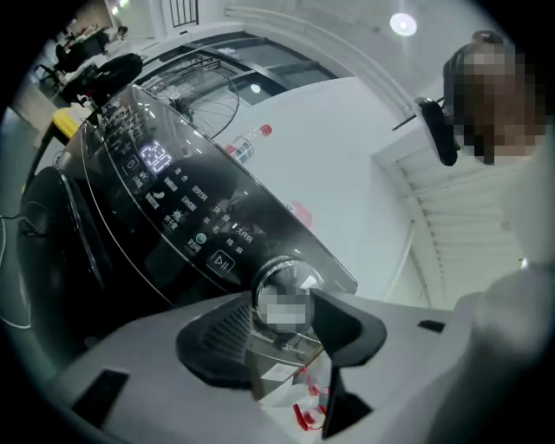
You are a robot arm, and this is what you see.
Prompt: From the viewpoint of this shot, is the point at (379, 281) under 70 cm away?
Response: nope

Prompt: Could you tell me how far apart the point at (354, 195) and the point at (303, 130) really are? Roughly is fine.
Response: 75 cm

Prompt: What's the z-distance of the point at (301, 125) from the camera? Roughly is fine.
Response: 103 cm

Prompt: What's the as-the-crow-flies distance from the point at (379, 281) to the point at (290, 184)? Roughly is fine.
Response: 136 cm

